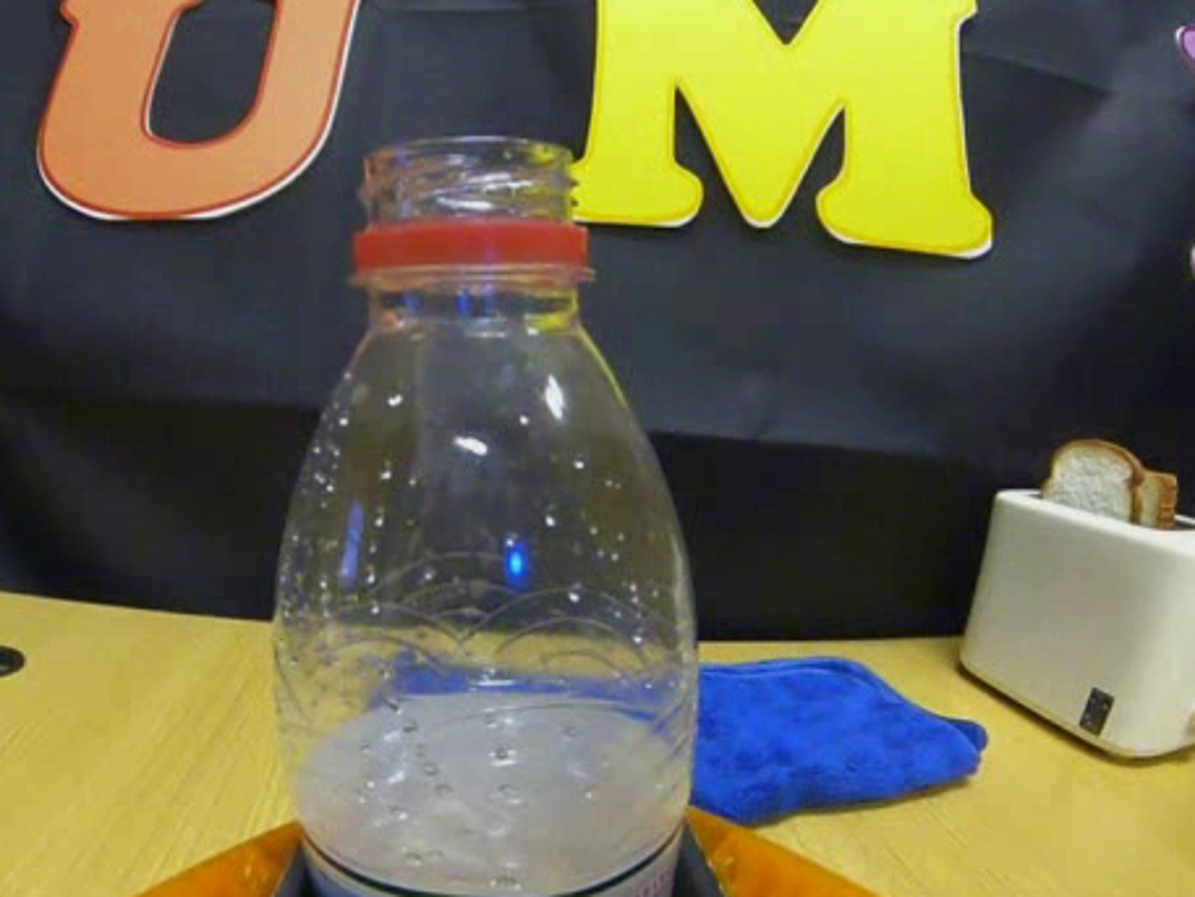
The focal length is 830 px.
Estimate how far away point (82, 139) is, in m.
0.529
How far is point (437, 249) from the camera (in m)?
0.091
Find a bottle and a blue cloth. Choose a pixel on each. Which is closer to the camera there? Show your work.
Bottle: at (477, 571), depth: about 8.8 cm
Blue cloth: at (814, 741), depth: about 37.1 cm
Compare the depths: 8.8 < 37.1
Closer: bottle
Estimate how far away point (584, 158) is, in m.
0.525
